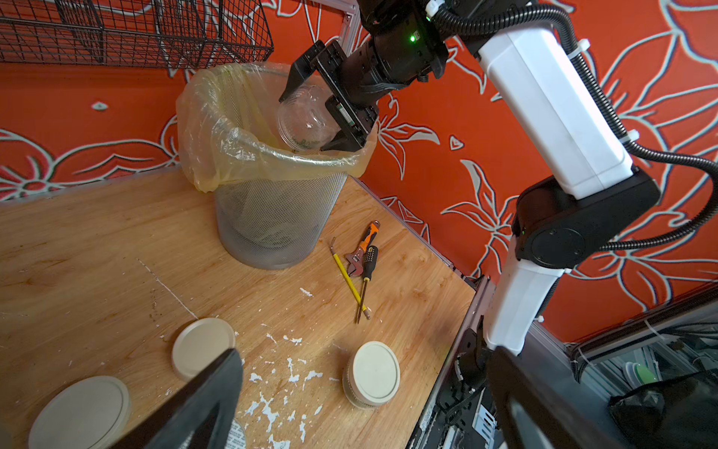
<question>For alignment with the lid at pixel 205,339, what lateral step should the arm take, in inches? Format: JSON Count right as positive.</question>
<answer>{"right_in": -9.5}</answer>
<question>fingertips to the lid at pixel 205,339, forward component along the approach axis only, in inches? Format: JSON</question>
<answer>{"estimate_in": 8.0}</answer>
